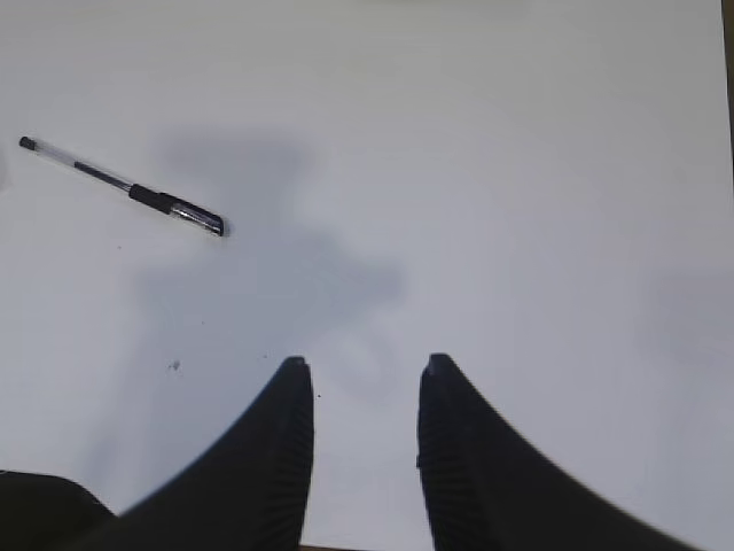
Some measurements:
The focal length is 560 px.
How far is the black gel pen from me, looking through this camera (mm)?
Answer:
380 millimeters
